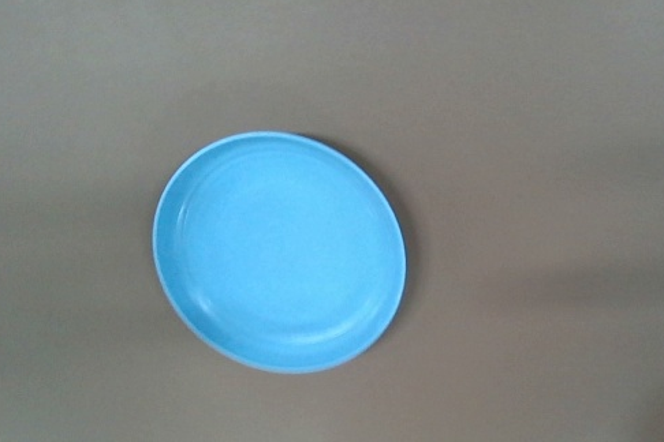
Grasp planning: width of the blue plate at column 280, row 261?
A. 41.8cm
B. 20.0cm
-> B
